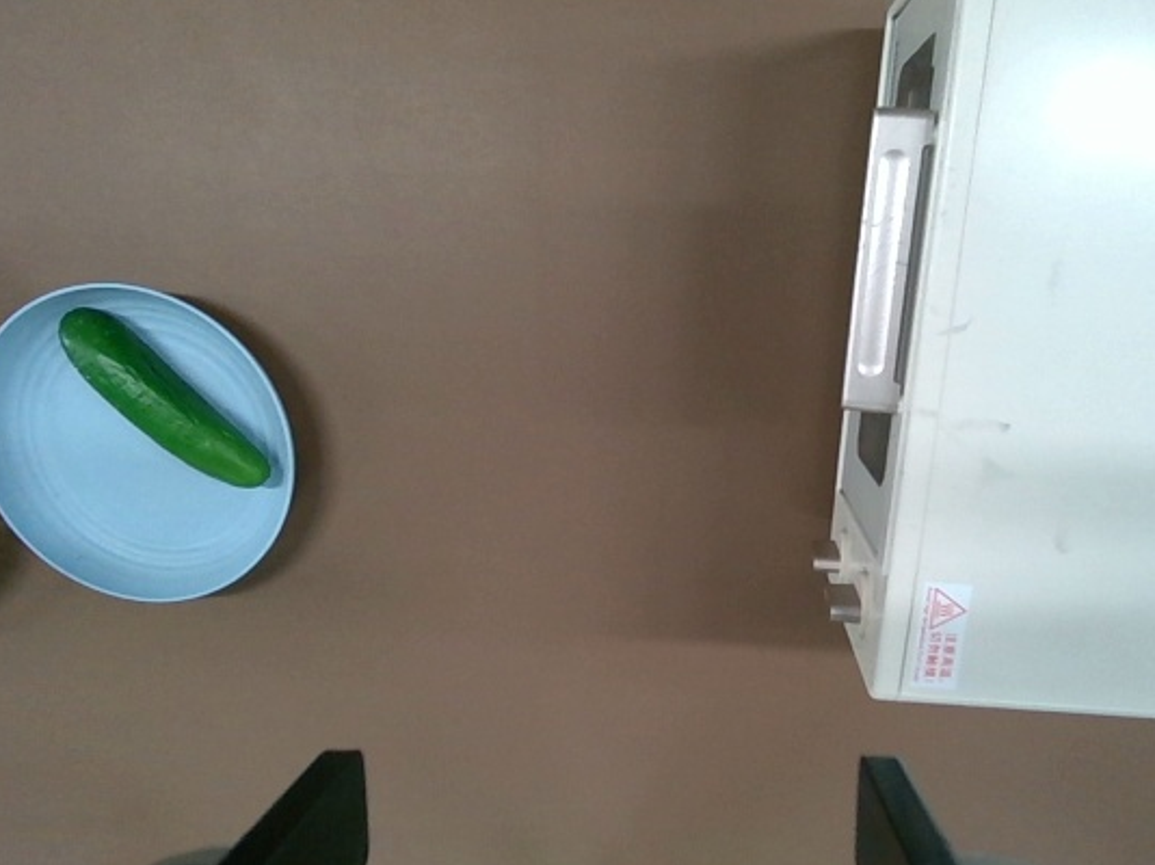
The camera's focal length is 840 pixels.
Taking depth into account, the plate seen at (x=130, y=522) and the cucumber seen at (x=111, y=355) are 13.6 cm apart.
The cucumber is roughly 4.2 cm across.
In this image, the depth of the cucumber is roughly 54.0 cm.
